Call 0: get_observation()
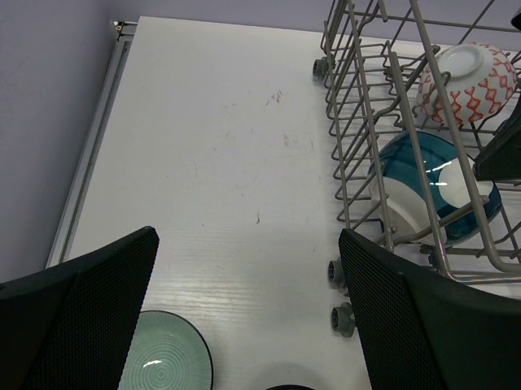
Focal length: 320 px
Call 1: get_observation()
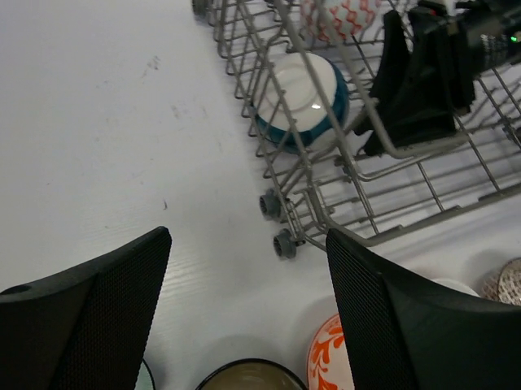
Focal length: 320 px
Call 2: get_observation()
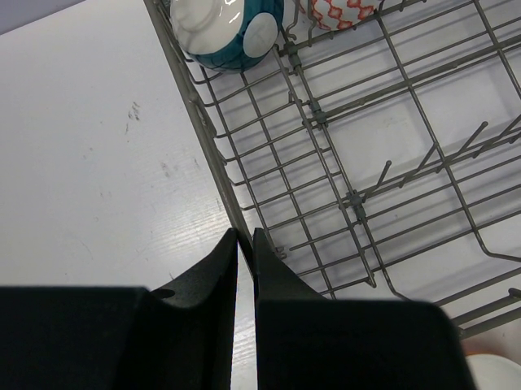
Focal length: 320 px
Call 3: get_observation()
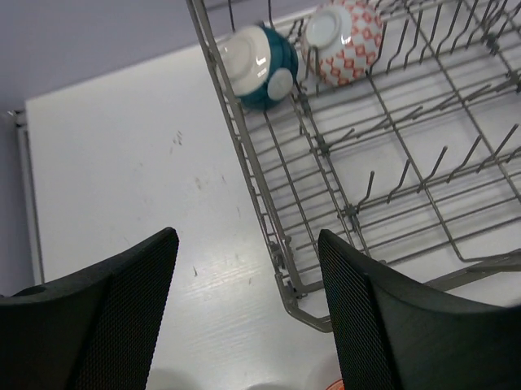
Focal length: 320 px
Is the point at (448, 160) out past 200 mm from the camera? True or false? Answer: true
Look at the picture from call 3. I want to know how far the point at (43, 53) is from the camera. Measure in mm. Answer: Roughly 497 mm.
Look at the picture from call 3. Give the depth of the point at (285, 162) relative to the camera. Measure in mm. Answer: About 488 mm from the camera.
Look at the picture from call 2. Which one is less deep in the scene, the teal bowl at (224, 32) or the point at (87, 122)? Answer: The teal bowl at (224, 32) is the nearer one.
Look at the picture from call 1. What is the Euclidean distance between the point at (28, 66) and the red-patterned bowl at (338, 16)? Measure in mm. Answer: About 420 mm, straight-line.
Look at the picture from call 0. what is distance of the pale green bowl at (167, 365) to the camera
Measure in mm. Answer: 316 mm from the camera.
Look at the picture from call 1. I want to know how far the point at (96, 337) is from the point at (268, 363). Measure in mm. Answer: My estimate is 239 mm.
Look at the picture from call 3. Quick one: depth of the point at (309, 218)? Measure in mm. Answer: I'd estimate 464 mm.
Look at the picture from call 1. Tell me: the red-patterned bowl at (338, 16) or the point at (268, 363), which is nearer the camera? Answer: The point at (268, 363) is the nearer one.
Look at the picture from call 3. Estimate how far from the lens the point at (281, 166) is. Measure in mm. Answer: About 487 mm from the camera.
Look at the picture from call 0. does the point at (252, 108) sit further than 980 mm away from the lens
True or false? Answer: false
